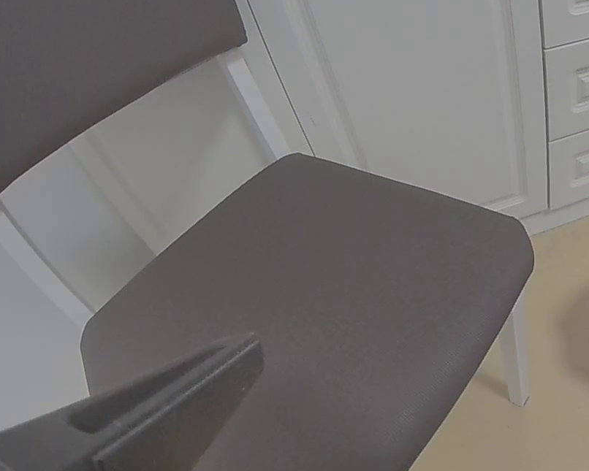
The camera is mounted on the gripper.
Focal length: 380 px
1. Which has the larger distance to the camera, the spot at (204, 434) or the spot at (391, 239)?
the spot at (391, 239)
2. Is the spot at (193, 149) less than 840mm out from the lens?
yes
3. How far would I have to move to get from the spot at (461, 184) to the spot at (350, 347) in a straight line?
470mm
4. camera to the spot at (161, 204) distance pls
698mm
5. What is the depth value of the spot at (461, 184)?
635mm
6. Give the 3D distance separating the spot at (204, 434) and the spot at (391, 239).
274mm
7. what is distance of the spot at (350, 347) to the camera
283mm
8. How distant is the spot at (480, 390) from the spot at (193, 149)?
627mm
